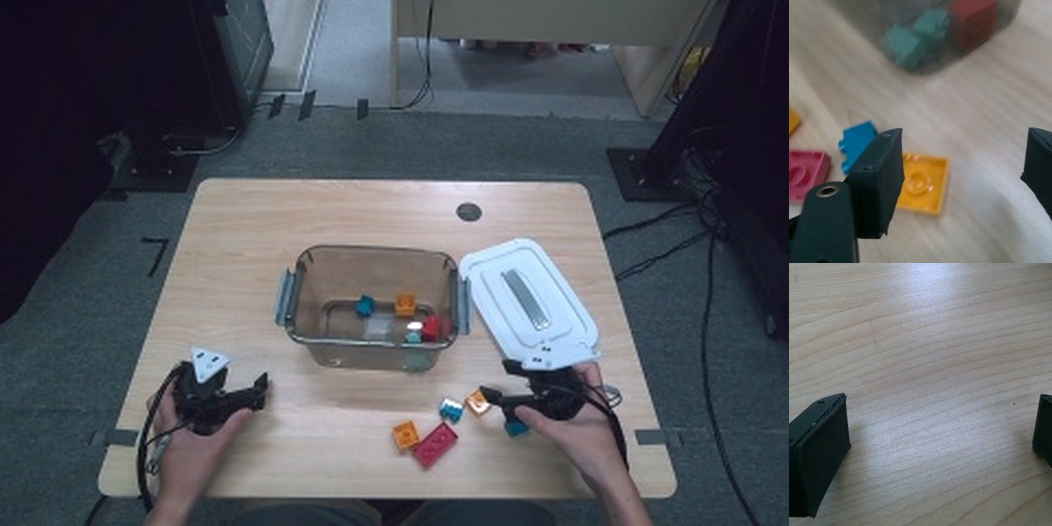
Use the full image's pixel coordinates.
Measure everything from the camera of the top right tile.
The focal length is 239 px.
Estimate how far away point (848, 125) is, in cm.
17.3
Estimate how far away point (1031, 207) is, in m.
0.133
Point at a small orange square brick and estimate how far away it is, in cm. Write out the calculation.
Pixel: (924, 181)
Edges: (919, 212), (927, 154)
Span in the image = √((927 - 919)² + (212 - 154)²) = 59 px
Physical span ≈ 3.3 cm
Distance = focal length × physical span / span in the image = 239 × 3.3 / 59 = 13.4 cm
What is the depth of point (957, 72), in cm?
18.9
